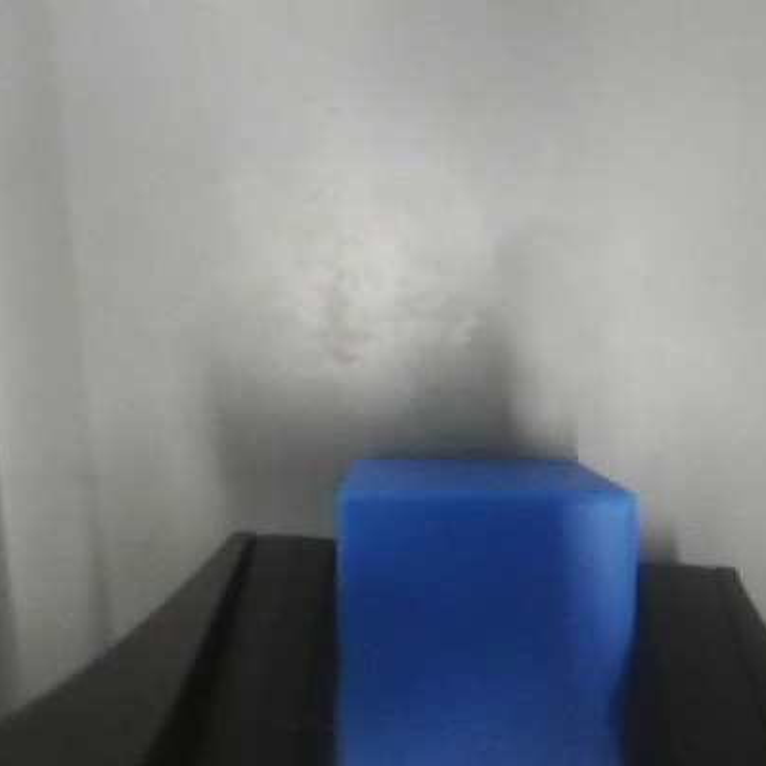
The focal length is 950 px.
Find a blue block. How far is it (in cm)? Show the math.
Position in the image: (483, 569)
Edge pixels: (340, 624), (633, 627)
Apparent span = √((633 − 340)² + (627 − 624)²) = 293 px
Actual span ≈ 3.2 cm
Depth = focal length × actual span / apparent span = 950 × 3.2 / 293 = 10.4 cm
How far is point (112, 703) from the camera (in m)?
0.077
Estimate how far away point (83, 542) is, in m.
0.139
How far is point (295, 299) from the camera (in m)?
0.141
